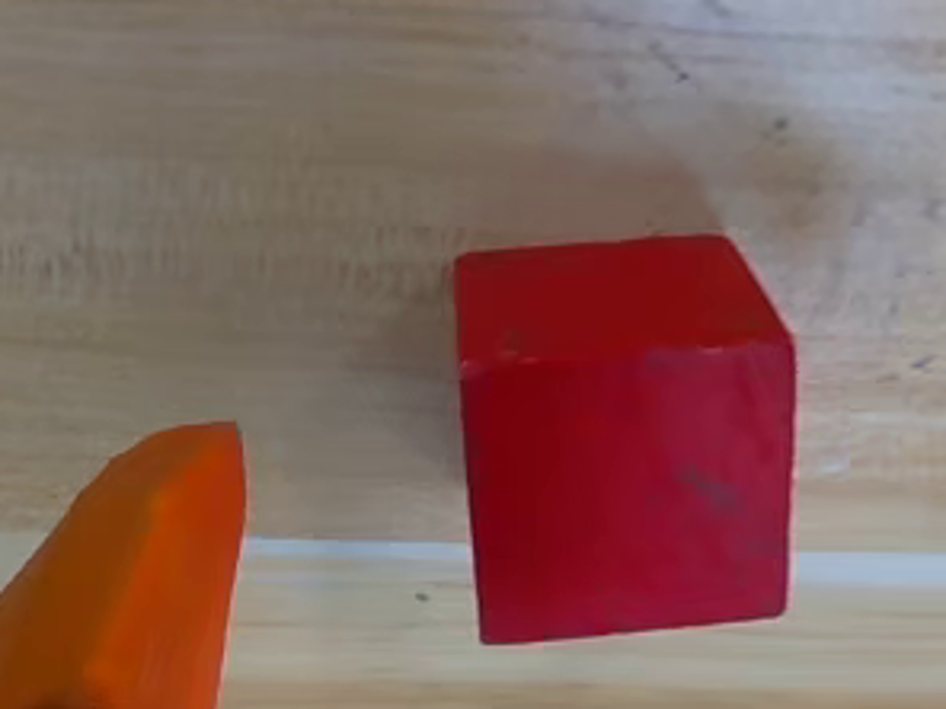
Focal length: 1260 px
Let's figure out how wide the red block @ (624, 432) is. 4.0 cm
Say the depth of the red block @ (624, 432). 14.9 cm
